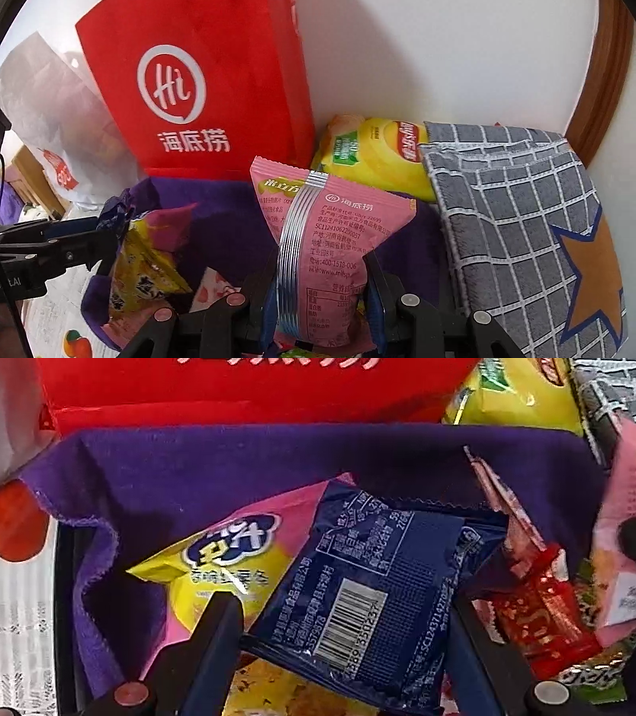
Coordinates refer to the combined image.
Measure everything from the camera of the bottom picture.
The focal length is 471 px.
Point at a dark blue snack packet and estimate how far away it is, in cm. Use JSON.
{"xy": [370, 603], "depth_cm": 11.0}
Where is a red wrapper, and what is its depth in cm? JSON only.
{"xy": [539, 609], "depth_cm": 22.1}
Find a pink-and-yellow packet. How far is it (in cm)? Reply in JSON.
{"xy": [234, 569], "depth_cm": 15.9}
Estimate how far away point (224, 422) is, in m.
0.232
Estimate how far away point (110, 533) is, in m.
0.176
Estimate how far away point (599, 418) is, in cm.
30.6
